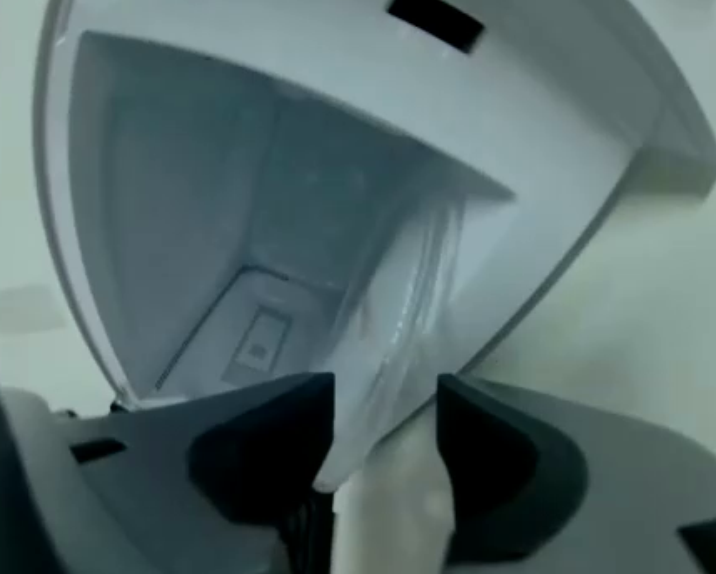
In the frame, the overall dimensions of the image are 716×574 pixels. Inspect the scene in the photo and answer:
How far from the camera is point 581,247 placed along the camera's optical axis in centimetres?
7.8

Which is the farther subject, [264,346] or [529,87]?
[264,346]

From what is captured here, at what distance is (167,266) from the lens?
21.9 centimetres

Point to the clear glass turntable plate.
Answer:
(409, 294)

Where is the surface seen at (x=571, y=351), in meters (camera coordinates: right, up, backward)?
(0.080, -0.027, -0.077)

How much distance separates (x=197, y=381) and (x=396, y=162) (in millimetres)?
350

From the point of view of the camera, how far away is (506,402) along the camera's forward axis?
0.066 m

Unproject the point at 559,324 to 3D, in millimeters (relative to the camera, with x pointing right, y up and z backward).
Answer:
(81, -17, -84)

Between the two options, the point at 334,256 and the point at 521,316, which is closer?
the point at 521,316

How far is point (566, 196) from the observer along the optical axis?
2.40 inches

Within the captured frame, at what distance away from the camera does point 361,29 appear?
45 mm

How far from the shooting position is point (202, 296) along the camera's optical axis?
29.9cm

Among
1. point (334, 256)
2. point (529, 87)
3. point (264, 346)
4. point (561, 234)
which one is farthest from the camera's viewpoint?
point (334, 256)

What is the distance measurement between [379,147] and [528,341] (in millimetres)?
282

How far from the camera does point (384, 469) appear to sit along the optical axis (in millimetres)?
180

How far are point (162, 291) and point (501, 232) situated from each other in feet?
0.937

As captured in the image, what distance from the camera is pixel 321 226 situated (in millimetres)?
371

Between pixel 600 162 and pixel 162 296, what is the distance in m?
0.326
